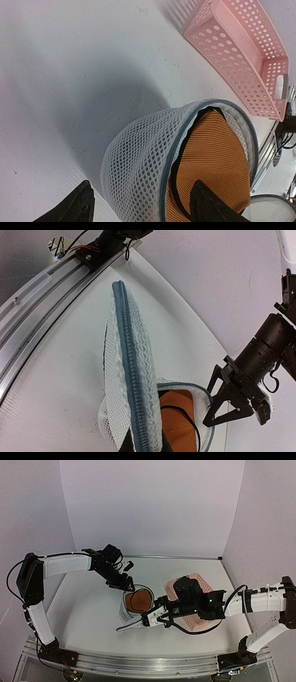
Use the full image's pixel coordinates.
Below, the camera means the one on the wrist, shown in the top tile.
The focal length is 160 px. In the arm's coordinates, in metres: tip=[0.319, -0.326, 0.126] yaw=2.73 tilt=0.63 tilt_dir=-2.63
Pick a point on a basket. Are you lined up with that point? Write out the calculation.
Basket: at (240, 59)
Where the gripper would land if it went straight down: (107, 152)
Gap right in the picture: about 0.180 m
Gap up in the picture: about 0.133 m
Picture right, in the arm's axes = (cos(yaw), sin(yaw)) = (cos(2.73), sin(2.73)) = (-0.916, 0.400)
Picture up, in the arm's axes = (-sin(yaw), cos(yaw)) = (-0.400, -0.916)
Move = gap right * picture right + gap up * picture up = 0.180 * (-0.916, 0.400) + 0.133 * (-0.400, -0.916) = (-0.218, -0.050) m
Goal = tip + move = (0.319, -0.326) + (-0.218, -0.050) = (0.101, -0.376) m
Distance to move = sqrt((-0.218)^2 + (-0.050)^2) = 0.224 m
Lined up (within 0.02 m)? 0.224 >= 0.02, so no
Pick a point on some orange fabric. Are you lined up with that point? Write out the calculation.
Orange fabric: at (218, 157)
Where the gripper would land if it went straight down: (107, 152)
Gap right in the picture: about 0.073 m
Gap up in the picture: about 0.011 m (measured parallel to the ground, though from here the point appears below the landing spot)
Picture right, in the arm's axes = (cos(yaw), sin(yaw)) = (cos(2.73), sin(2.73)) = (-0.916, 0.400)
Picture up, in the arm's axes = (-sin(yaw), cos(yaw)) = (-0.400, -0.916)
Move = gap right * picture right + gap up * picture up = 0.073 * (-0.916, 0.400) + 0.011 * (-0.400, -0.916) = (-0.071, 0.019) m
Goal = tip + move = (0.319, -0.326) + (-0.071, 0.019) = (0.248, -0.307) m
Distance to move = sqrt((-0.071)^2 + 0.019^2) = 0.073 m
Lined up (within 0.02 m)? 0.073 >= 0.02, so no
